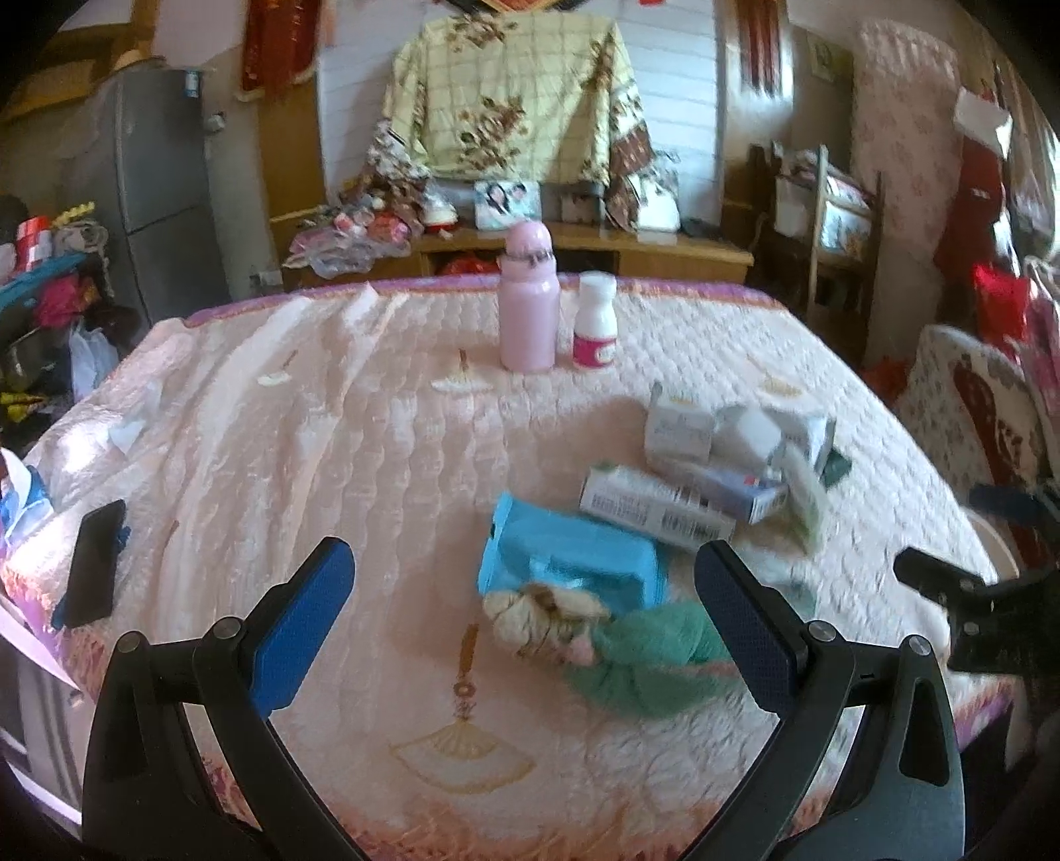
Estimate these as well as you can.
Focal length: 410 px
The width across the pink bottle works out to 6.4 centimetres.
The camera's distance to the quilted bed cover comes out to 39.4 centimetres.
